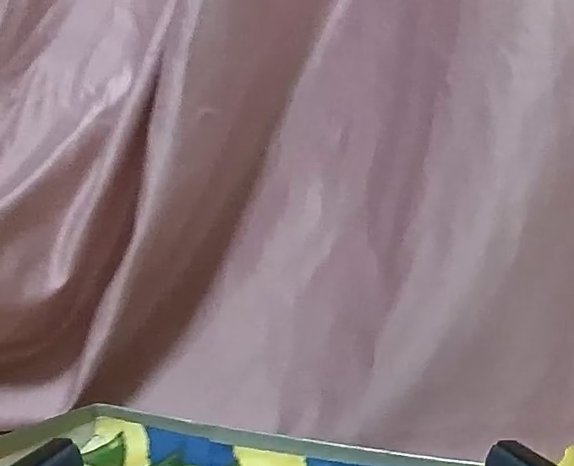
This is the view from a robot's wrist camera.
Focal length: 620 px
Along the viewing direction, how far away is pixel (297, 172)?
A. 1804 mm B. 1029 mm C. 587 mm D. 3165 mm
C. 587 mm

Along the viewing direction, how far away is pixel (506, 169)?
A. 894 mm B. 129 mm C. 246 mm D. 469 mm
D. 469 mm

Along the viewing direction, how far away is pixel (544, 216)?
A. 466 mm B. 237 mm
A. 466 mm

Along the viewing direction, how far away is pixel (472, 284)?
A. 106 mm B. 225 mm C. 480 mm D. 50 mm
C. 480 mm

Along the viewing direction, how far away is pixel (256, 361)?
A. 554 mm B. 888 mm
A. 554 mm

